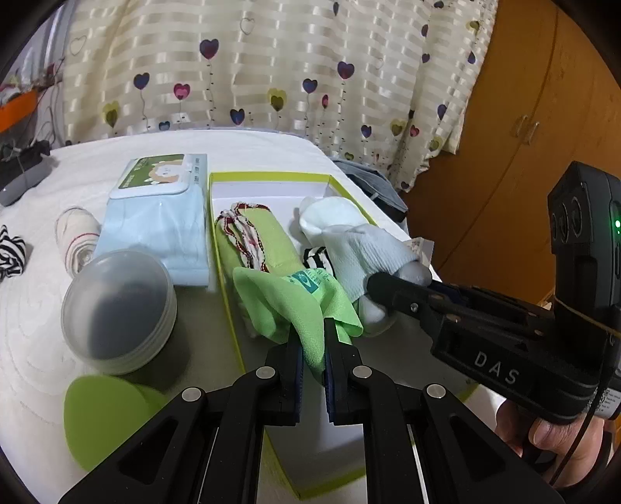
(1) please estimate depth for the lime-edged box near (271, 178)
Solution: 26.0 cm
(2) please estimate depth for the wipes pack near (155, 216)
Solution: 13.0 cm
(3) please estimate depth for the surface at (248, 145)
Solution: 38.5 cm
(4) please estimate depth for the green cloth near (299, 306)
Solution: 11.2 cm
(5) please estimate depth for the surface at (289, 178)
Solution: 27.0 cm
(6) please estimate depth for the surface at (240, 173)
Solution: 24.0 cm
